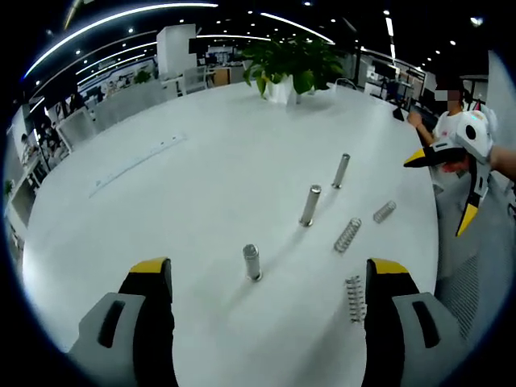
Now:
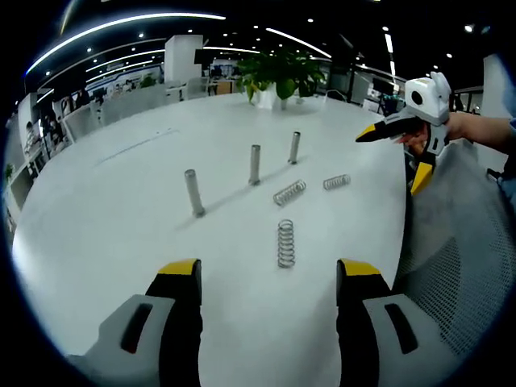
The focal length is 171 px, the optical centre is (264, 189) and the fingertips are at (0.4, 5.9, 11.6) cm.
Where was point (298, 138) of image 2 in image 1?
[347, 161]
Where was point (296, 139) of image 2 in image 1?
[344, 163]
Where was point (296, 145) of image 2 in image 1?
[343, 169]
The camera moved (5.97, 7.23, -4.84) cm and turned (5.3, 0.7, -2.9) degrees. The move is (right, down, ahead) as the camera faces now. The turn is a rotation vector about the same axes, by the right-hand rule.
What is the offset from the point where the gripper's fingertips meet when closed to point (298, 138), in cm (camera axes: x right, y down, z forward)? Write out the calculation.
In image 1: (347, 161)
Lens distortion: too large to triangulate
Estimated depth ≈ 27.2 cm
Right of the camera ≈ 5.7 cm
Down from the camera ≈ -8.5 cm
From the fingertips = (right, down, depth) − fingertips = (5.7, -8.5, 27.2) − (0.4, 5.9, 11.6) = (5.3, -14.4, 15.6) cm
Would closing now pinch that exact spot? no
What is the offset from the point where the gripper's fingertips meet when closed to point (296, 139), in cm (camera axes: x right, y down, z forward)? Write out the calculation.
In image 1: (344, 163)
Lens distortion: too large to triangulate
Estimated depth ≈ 27.3 cm
Right of the camera ≈ 5.3 cm
Down from the camera ≈ -8.2 cm
From the fingertips = (right, down, depth) − fingertips = (5.3, -8.2, 27.3) − (0.4, 5.9, 11.6) = (4.9, -14.1, 15.7) cm
Would closing now pinch that exact spot? no
